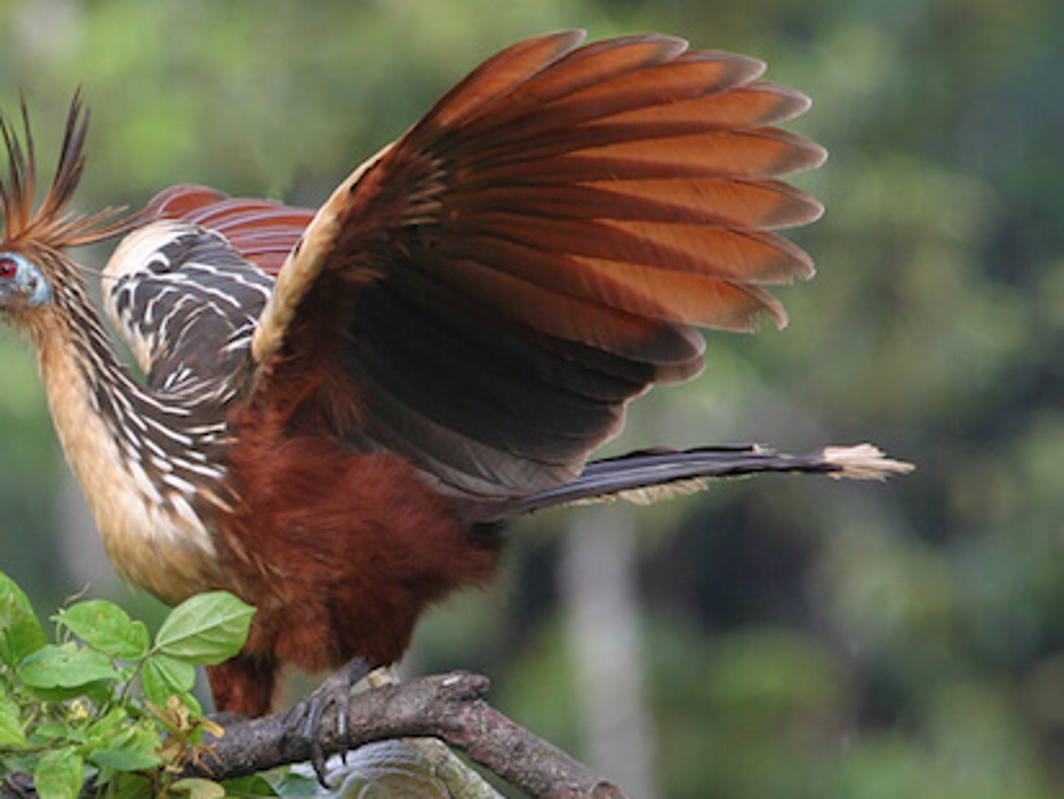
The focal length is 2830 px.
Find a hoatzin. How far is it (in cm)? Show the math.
Position in the image: (408, 336)
Edges: (76, 467), (817, 158)
Apparent span = sqrt((817 - 76)**2 + (467 - 158)**2) = 803 px
Real span ~ 51.1 cm
Distance from the camera = focal length * real span / apparent span = 2830 * 51.1 / 803 = 180.1 cm
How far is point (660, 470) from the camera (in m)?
1.81
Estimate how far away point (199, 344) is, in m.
2.08
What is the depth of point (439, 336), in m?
1.78
